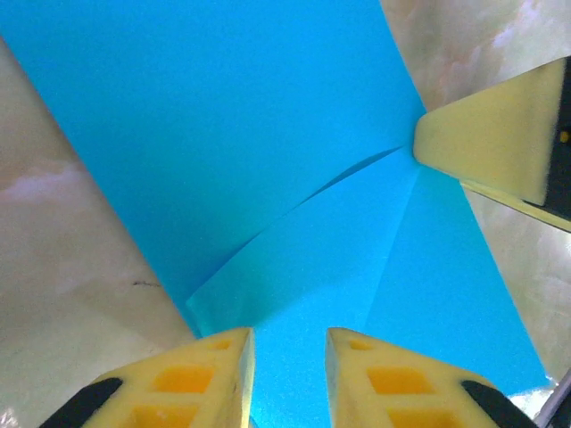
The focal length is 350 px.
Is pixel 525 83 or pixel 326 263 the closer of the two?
pixel 525 83

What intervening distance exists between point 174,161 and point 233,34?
3.6 centimetres

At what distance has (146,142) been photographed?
0.08 metres

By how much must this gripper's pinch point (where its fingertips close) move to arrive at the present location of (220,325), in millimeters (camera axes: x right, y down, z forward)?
(-20, 3, 6)

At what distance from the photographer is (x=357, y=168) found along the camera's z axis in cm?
11.8

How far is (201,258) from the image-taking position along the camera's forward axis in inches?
3.73

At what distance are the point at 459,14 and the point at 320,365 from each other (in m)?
0.14

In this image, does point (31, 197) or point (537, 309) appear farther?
point (537, 309)

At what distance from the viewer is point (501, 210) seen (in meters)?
0.17

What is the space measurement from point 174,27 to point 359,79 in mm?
59

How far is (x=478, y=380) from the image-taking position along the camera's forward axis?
65 mm

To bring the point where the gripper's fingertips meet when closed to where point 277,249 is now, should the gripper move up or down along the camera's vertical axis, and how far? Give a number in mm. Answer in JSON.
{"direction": "up", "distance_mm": 19}

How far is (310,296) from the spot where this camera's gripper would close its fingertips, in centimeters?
2.2

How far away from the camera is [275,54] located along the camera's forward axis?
0.10 m

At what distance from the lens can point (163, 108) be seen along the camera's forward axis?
0.276 feet

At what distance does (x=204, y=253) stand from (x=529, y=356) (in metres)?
0.12

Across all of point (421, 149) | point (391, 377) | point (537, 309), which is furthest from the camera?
point (537, 309)

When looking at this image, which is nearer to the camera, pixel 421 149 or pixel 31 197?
pixel 31 197

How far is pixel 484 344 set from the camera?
12.8 centimetres

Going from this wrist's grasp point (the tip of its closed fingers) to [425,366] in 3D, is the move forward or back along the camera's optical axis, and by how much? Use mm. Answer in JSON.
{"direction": "back", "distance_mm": 26}

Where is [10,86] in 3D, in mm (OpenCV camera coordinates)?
(-54, -25, 69)

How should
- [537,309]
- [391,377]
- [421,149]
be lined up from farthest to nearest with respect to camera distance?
[537,309]
[421,149]
[391,377]

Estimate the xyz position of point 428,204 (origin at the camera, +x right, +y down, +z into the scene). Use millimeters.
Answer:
(52, -3, 128)

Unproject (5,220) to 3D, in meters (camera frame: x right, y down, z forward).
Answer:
(-0.058, 0.001, 0.072)

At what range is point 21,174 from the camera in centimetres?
7.2

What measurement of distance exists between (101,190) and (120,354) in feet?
0.14

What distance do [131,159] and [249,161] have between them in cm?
3.1
